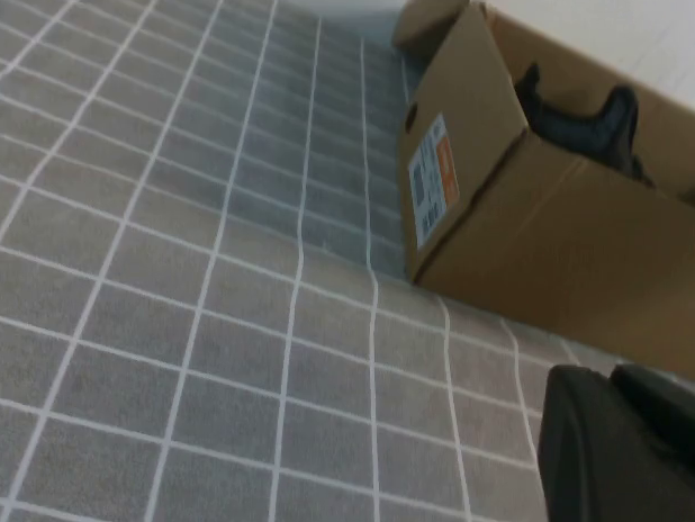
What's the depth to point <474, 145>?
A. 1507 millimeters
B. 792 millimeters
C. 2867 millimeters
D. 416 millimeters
D. 416 millimeters
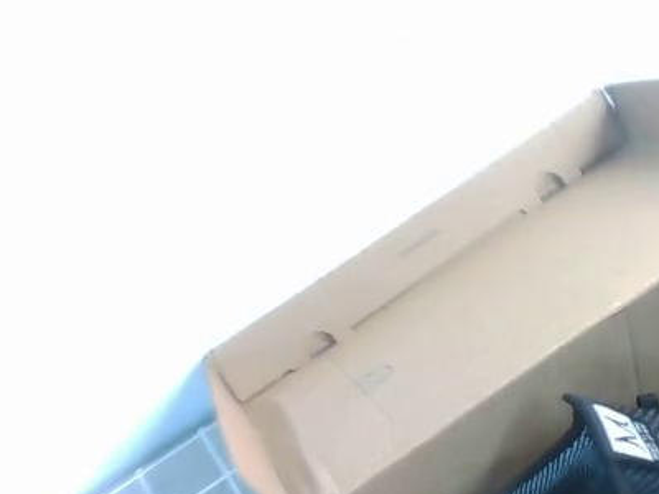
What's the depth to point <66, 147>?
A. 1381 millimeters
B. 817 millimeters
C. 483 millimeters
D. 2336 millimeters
C. 483 millimeters
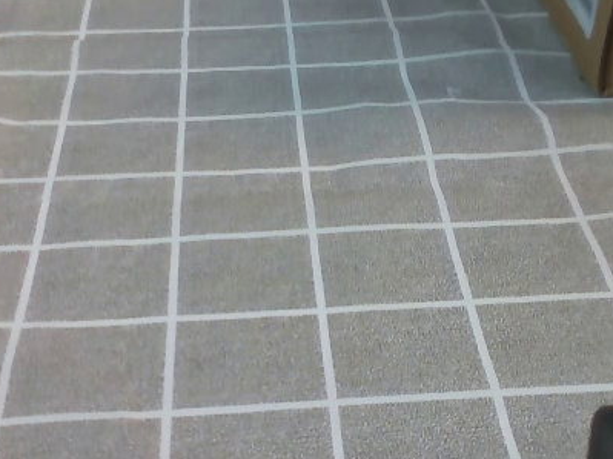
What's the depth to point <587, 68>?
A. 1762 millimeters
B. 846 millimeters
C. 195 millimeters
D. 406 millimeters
D. 406 millimeters
